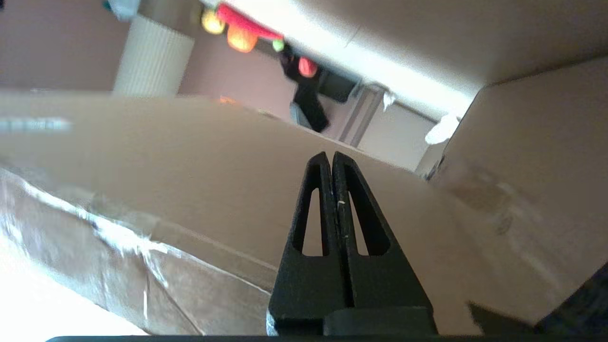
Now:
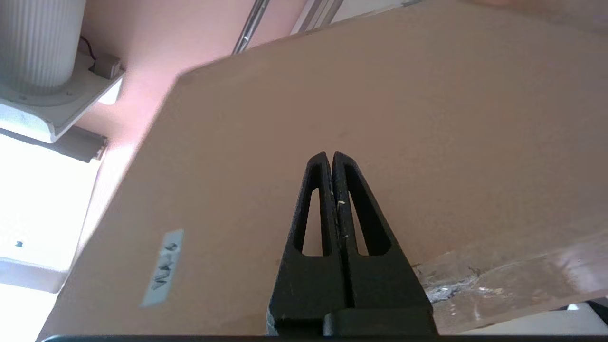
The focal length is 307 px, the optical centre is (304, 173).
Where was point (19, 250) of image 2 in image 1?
out of view
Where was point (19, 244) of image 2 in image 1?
out of view
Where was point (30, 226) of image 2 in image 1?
out of view
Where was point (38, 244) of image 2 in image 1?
out of view
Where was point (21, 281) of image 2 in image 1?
out of view
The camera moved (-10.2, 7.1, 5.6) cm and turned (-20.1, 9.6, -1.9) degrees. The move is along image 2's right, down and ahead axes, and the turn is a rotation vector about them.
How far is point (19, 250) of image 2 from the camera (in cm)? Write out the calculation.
Match in image 1: out of view, so can't triangulate
Estimated depth ≈ 152.5 cm
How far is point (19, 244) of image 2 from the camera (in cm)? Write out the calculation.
Match in image 1: out of view, so can't triangulate
Estimated depth ≈ 150.1 cm
